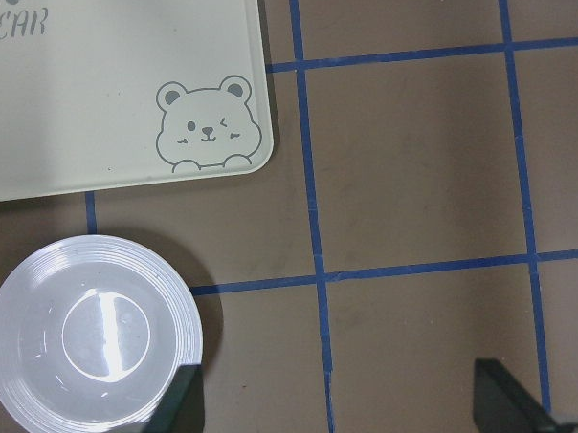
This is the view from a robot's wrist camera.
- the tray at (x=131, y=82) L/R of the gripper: left
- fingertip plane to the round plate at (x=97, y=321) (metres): 0.31
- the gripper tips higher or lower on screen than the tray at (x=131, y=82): lower
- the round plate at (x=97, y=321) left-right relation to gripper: left
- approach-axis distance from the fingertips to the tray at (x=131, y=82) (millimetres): 349
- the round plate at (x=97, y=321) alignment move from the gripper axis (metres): left by 0.24, down by 0.10
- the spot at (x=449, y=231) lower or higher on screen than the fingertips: higher
